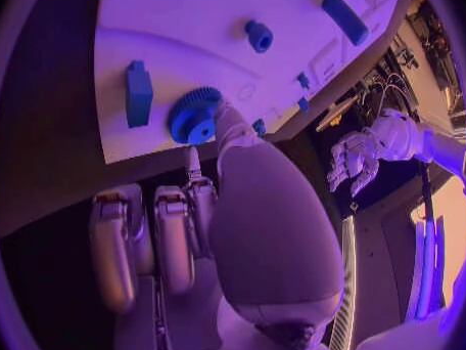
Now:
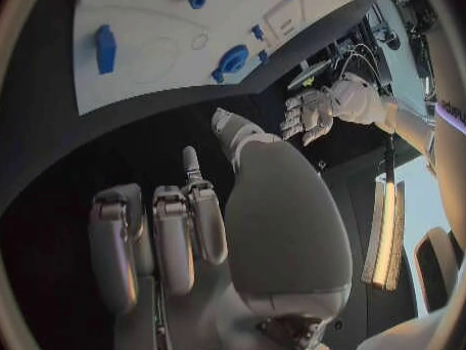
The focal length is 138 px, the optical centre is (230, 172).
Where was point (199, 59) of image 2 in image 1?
[244, 111]
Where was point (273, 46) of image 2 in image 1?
[312, 92]
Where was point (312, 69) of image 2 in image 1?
[339, 107]
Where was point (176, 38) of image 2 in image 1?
[223, 87]
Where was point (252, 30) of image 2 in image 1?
[298, 77]
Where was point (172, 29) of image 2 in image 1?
[219, 75]
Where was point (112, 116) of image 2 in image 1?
[145, 166]
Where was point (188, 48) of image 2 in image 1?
[234, 99]
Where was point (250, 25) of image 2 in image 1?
[297, 72]
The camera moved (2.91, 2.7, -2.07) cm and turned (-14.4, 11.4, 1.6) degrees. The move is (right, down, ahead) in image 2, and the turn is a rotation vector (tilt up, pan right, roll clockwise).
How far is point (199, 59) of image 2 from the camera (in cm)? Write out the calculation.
Same point in image 1: (244, 111)
Lens distortion: too large to triangulate
Estimated depth ≈ 18.4 cm
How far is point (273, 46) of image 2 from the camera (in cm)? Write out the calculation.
Same point in image 1: (312, 92)
Lens distortion: too large to triangulate
Estimated depth ≈ 27.0 cm
